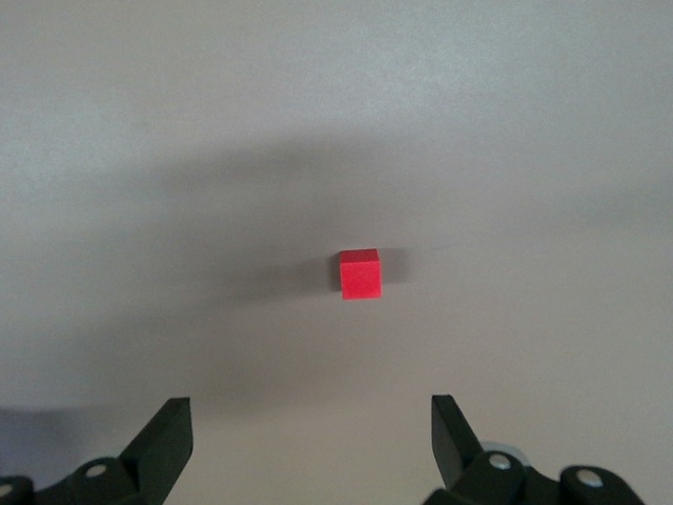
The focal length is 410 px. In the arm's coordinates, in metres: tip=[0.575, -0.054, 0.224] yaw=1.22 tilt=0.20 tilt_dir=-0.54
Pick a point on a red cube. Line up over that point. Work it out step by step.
Red cube: pixel (359, 265)
Going straight down, the gripper lands at: (334, 240)
Gap right in the image ~ 0.022 m
Gap up in the image ~ -0.014 m
Image right, in the arm's axes = (cos(yaw), sin(yaw)) = (cos(1.22), sin(1.22)) = (0.344, 0.939)
Image up, in the arm's axes = (-sin(yaw), cos(yaw)) = (-0.939, 0.344)
Move = gap right * image right + gap up * image up = 0.022 * (0.344, 0.939) + (-0.014) * (-0.939, 0.344) = (0.021, 0.016) m
Goal = tip + move = (0.575, -0.054) + (0.021, 0.016) = (0.596, -0.038) m
Distance to move = sqrt(0.021**2 + 0.016**2) = 0.026 m
Already lined up (within 0.02 m)? 0.026 >= 0.02, so no
